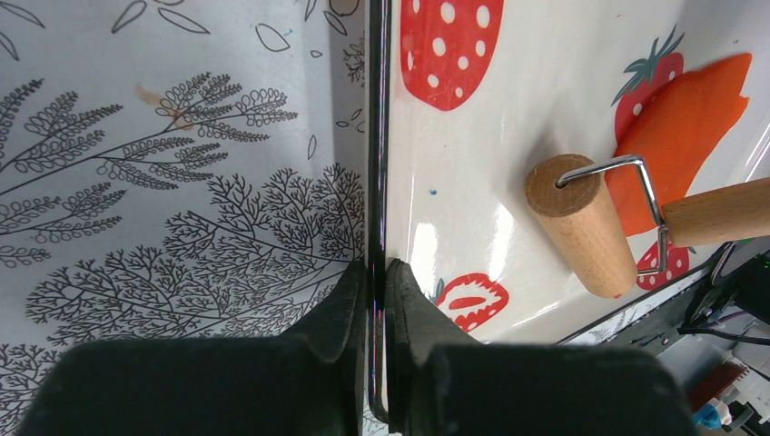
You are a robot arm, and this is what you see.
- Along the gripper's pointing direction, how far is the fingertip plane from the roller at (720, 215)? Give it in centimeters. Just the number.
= 2.6
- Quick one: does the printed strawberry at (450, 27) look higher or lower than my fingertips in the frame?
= higher
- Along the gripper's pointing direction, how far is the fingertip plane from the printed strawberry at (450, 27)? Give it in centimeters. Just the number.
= 4.0
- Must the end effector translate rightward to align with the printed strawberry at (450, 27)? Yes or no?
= yes
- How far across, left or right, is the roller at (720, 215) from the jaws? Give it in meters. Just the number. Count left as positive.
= -0.143
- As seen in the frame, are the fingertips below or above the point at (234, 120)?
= below
